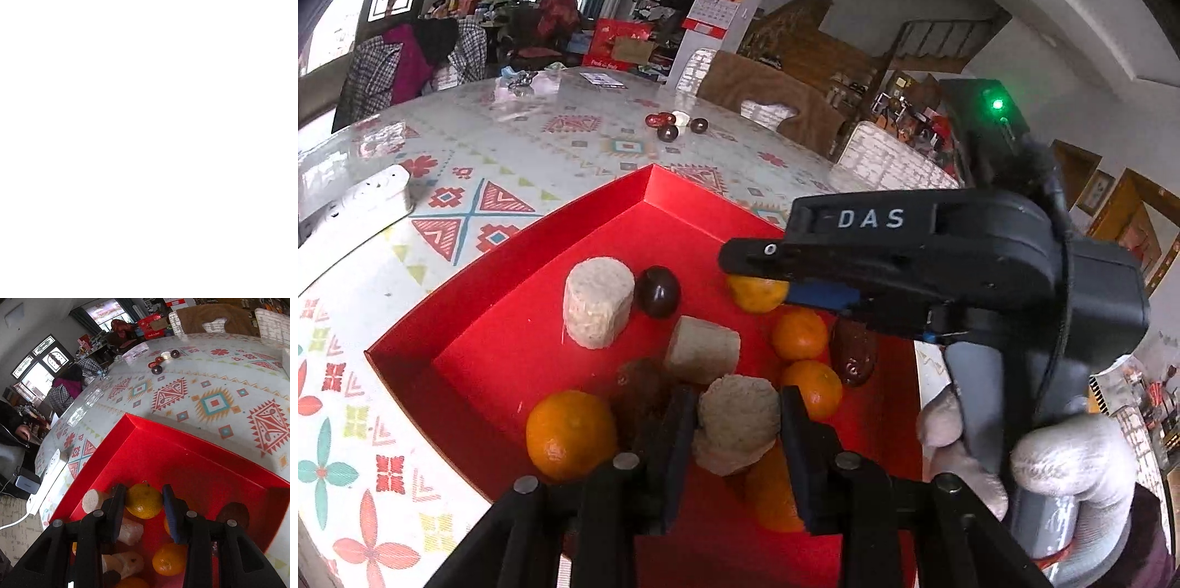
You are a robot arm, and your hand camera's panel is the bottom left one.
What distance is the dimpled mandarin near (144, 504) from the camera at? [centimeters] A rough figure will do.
10 centimeters
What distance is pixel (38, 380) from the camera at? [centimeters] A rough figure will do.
321 centimeters
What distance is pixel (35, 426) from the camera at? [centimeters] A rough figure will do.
256 centimeters
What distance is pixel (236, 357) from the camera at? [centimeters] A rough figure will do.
22 centimeters
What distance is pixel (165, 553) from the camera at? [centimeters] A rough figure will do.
9 centimeters
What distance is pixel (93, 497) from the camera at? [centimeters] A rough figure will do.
15 centimeters
